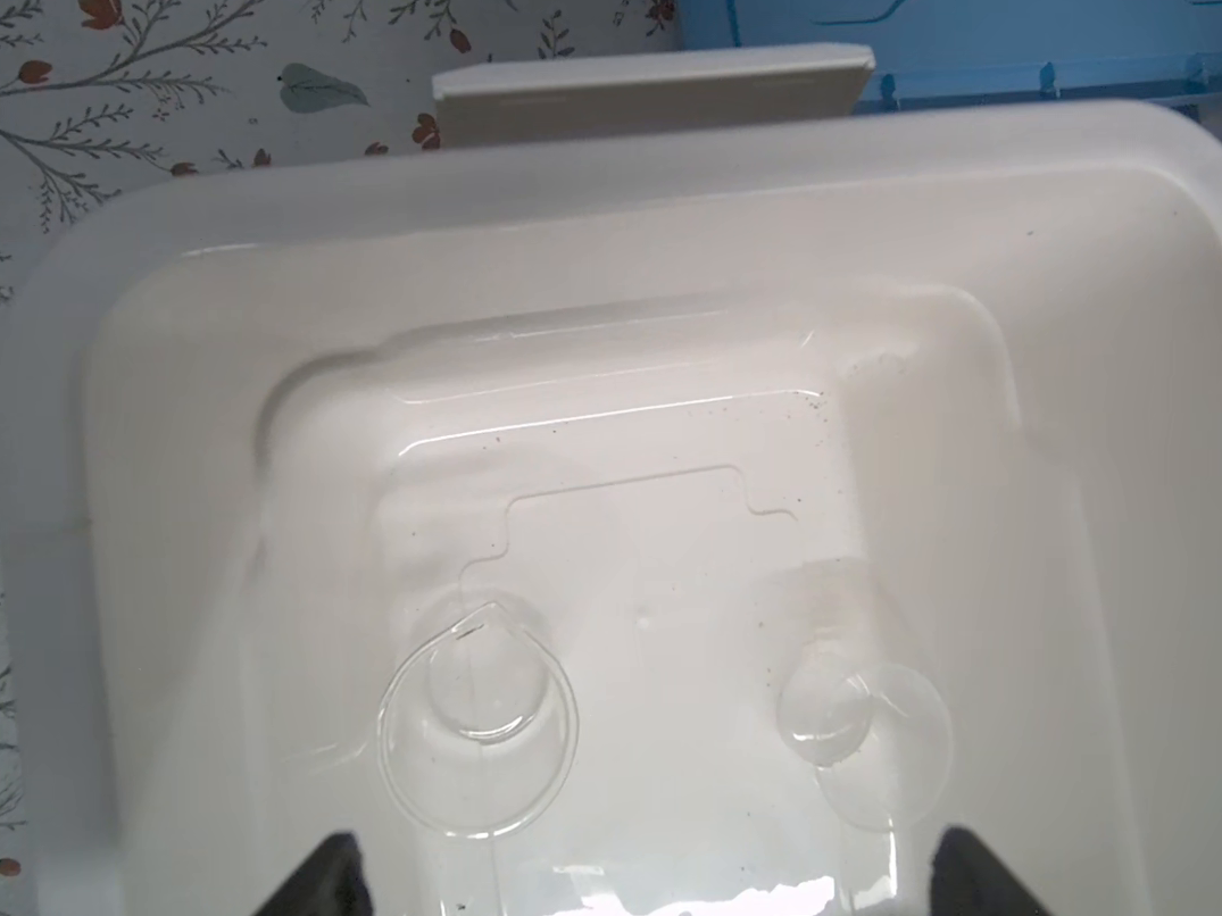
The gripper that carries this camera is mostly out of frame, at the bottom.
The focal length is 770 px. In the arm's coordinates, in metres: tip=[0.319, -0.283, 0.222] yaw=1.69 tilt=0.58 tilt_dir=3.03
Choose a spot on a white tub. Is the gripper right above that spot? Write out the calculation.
White tub: at (168, 526)
Where the gripper would land: (558, 636)
Gap right in the picture: about -0.079 m
Gap up in the picture: about 0.040 m
Picture right, in the arm's axes = (cos(yaw), sin(yaw)) = (cos(1.69), sin(1.69)) = (-0.119, 0.993)
Picture up, in the arm's axes = (-sin(yaw), cos(yaw)) = (-0.993, -0.119)
Move = gap right * picture right + gap up * picture up = -0.079 * (-0.119, 0.993) + 0.040 * (-0.993, -0.119) = (-0.030, -0.083) m
New position = tip + move = (0.319, -0.283) + (-0.030, -0.083) = (0.289, -0.366) m
Length of the move = sqrt((-0.030)^2 + (-0.083)^2) = 0.088 m
Lined up (within 0.02 m)? 0.088 >= 0.02, so no
